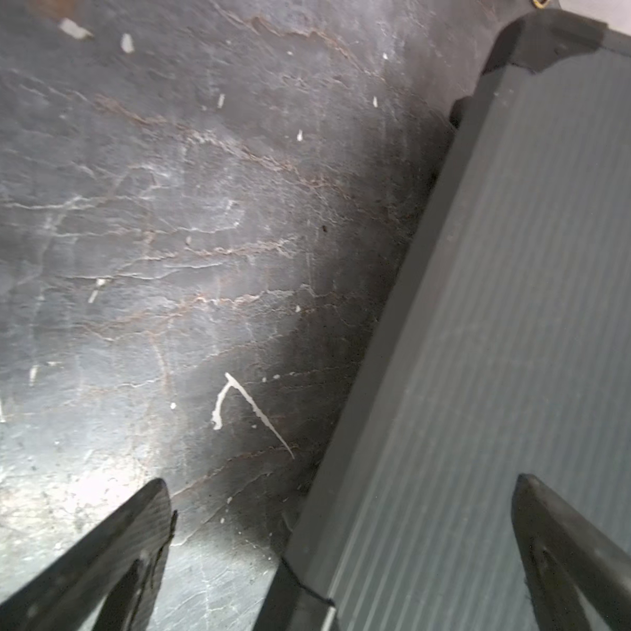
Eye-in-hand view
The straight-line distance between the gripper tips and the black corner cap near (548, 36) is 0.208 meters.
